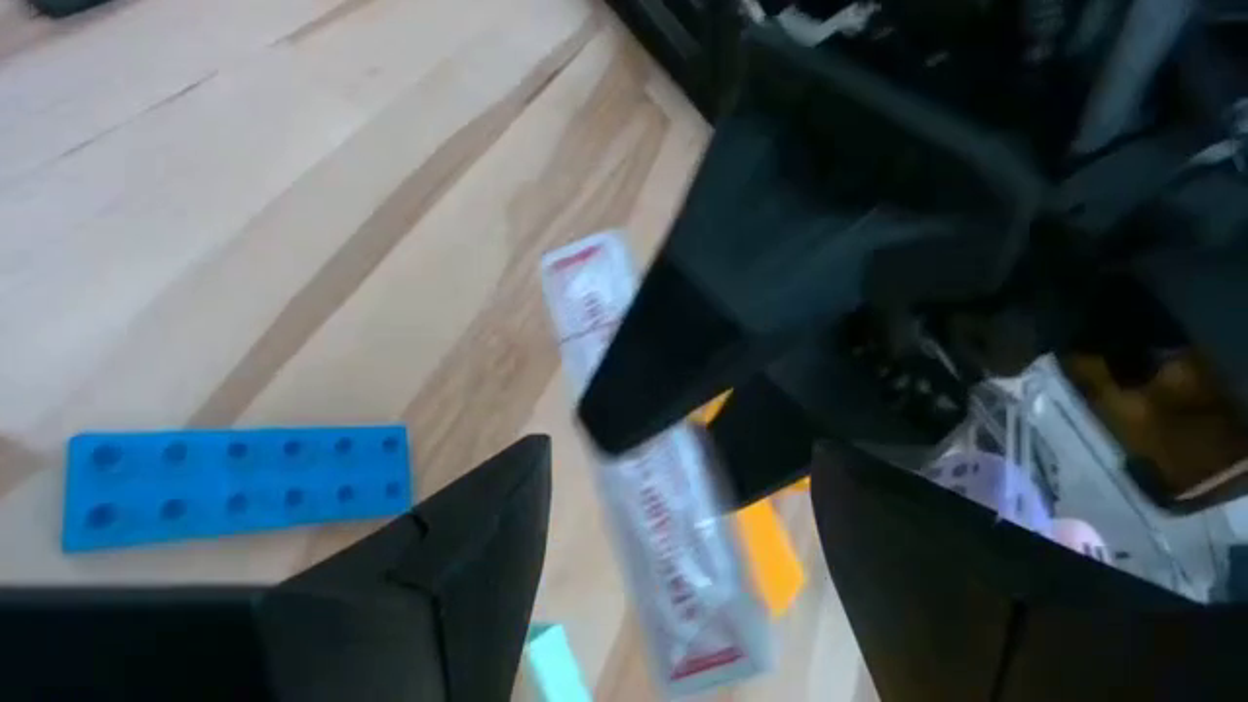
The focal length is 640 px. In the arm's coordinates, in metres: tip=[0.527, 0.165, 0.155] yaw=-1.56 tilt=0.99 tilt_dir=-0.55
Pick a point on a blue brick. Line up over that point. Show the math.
Blue brick: pixel (162, 486)
Going straight down, the gripper lands at: (624, 478)
Offset right in the image ≈ -0.065 m
Offset up in the image ≈ 0.012 m
Image right, in the arm's axes = (cos(yaw), sin(yaw)) = (cos(-1.56), sin(-1.56)) = (0.011, -1.000)
Image up, in the arm's axes = (-sin(yaw), cos(yaw)) = (1.000, 0.011)
Move = offset right * image right + offset up * image up = -0.065 * (0.011, -1.000) + 0.012 * (1.000, 0.011) = (0.011, 0.065) m
Goal = tip + move = (0.527, 0.165) + (0.011, 0.065) = (0.538, 0.230) m
Distance to move = sqrt(0.011^2 + 0.065^2) = 0.066 m
Lined up to begin with (within 0.02 m)? 0.066 >= 0.02, so no
